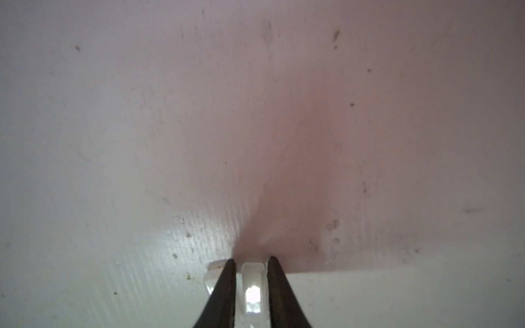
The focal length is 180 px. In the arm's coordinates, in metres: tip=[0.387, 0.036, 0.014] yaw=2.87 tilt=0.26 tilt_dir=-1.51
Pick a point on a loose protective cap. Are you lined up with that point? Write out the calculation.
Loose protective cap: pixel (253, 283)
Going straight down, the gripper lands at: (254, 268)
Offset right in the picture ≈ -0.001 m
Offset up in the picture ≈ -0.008 m
Picture right, in the arm's axes = (cos(yaw), sin(yaw)) = (cos(2.87), sin(2.87)) = (-0.963, 0.268)
Picture up, in the arm's axes = (-sin(yaw), cos(yaw)) = (-0.268, -0.963)
Move = offset right * picture right + offset up * picture up = -0.001 * (-0.963, 0.268) + (-0.008) * (-0.268, -0.963) = (0.003, 0.007) m
New position = tip + move = (0.387, 0.036) + (0.003, 0.007) = (0.390, 0.043) m
Distance to move = sqrt(0.003^2 + 0.007^2) = 0.008 m
Lined up (within 0.02 m)? 0.008 < 0.02, so yes
